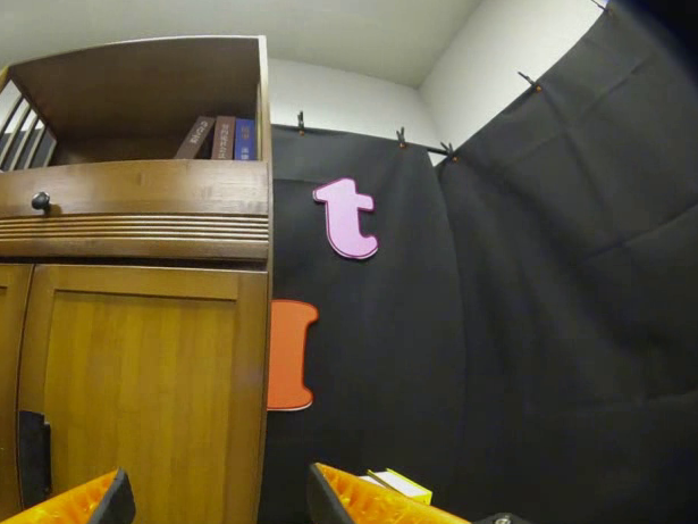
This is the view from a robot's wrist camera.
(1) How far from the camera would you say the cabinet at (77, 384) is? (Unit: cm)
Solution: Maybe 29.1 centimetres.
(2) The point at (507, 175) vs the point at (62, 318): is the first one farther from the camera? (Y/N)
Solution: Y.
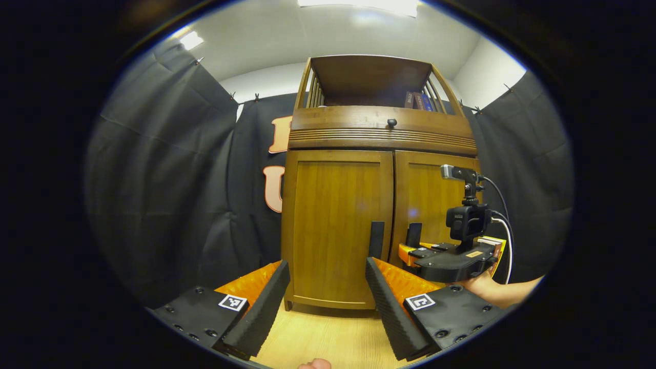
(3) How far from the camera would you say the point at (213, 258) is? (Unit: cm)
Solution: Maybe 77.1 centimetres.
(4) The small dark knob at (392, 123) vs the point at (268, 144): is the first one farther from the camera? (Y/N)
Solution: N.
